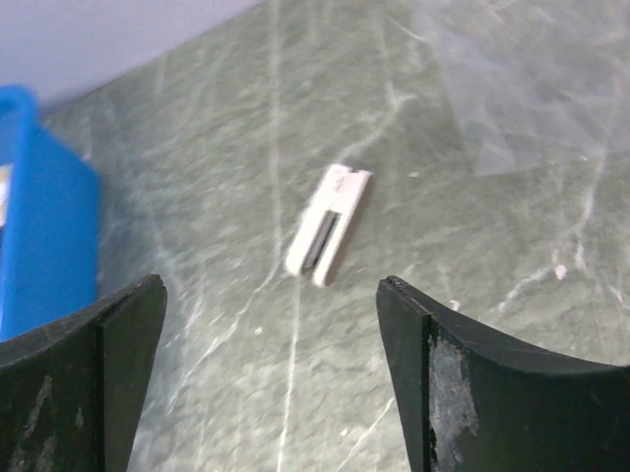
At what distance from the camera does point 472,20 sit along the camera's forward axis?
0.402 metres

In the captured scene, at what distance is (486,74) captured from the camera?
0.384m

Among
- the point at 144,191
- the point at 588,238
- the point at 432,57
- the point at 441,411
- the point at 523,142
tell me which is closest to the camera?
the point at 441,411

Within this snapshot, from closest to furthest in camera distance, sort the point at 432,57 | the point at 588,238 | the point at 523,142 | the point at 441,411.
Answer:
1. the point at 441,411
2. the point at 588,238
3. the point at 523,142
4. the point at 432,57

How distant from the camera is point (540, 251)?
33.2 cm

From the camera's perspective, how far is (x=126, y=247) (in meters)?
0.441

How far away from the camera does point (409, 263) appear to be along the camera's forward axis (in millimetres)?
356

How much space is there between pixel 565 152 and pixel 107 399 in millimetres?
365

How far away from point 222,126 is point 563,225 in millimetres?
327

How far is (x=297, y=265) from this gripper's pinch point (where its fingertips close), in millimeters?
205

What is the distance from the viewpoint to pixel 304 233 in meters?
0.359

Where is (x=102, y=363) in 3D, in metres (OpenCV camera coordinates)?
(-0.051, 0.030, 0.098)

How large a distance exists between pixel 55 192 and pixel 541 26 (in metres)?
0.467

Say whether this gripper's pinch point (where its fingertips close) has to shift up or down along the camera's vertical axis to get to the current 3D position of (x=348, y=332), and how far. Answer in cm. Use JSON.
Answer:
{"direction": "down", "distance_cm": 6.2}

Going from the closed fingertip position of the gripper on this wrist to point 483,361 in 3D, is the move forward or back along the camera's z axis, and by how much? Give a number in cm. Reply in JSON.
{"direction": "back", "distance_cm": 7.3}

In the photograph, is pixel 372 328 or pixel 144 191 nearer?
pixel 372 328

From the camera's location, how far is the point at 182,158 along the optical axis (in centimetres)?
45.3

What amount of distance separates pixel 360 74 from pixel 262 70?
0.110 metres

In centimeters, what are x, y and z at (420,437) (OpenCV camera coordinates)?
(2.6, 5.1, 10.9)

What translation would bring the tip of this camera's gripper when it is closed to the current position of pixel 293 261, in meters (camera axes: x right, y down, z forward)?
(-0.002, 0.003, 0.207)

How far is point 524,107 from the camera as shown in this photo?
0.367 metres

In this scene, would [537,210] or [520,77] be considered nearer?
[537,210]

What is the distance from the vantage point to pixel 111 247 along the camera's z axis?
1.467 feet

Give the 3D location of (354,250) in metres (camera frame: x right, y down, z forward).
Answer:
(0.034, 0.012, 0.372)

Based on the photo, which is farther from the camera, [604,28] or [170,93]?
[170,93]

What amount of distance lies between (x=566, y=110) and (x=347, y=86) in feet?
0.617

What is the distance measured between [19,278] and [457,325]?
1.136ft
